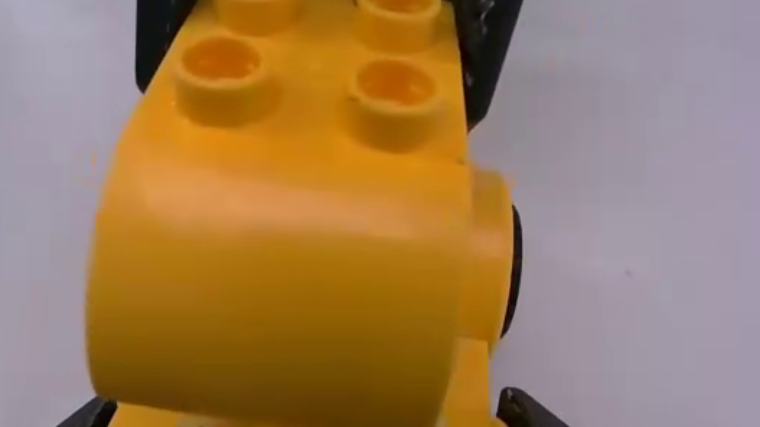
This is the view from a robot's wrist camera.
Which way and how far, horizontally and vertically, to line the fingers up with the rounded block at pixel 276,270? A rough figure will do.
Go 0 cm left and 5 cm up.
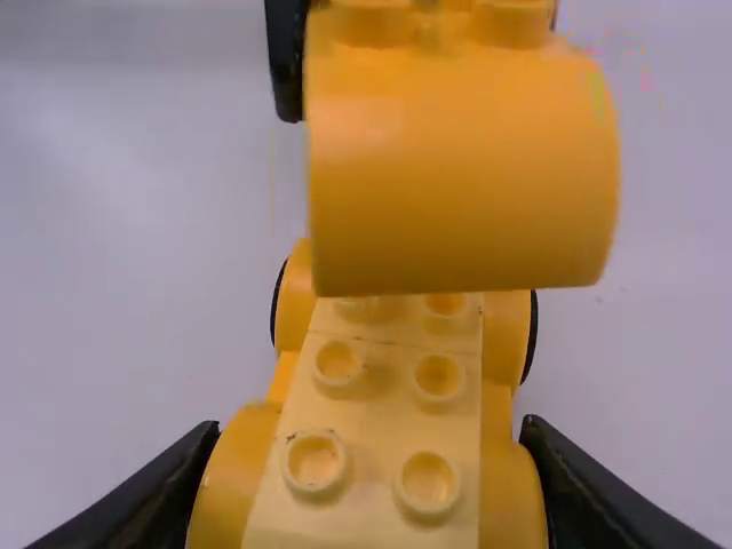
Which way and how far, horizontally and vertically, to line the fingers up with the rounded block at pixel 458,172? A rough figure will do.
Go 1 cm right and 6 cm up.
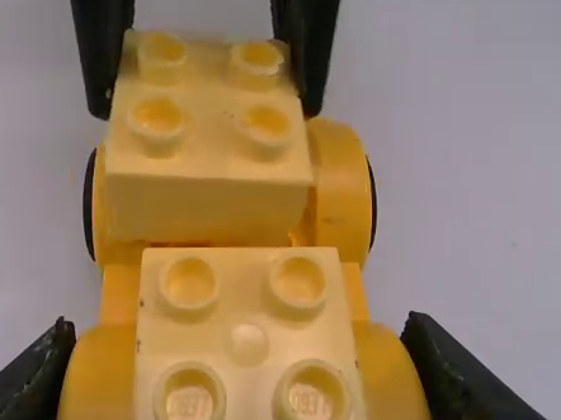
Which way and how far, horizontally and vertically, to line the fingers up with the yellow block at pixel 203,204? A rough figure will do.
Go 0 cm left and 3 cm up.
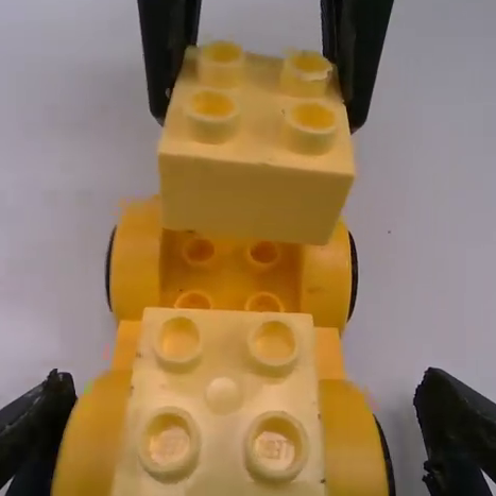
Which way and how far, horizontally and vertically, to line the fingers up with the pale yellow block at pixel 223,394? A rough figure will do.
Go 0 cm left and 2 cm up.
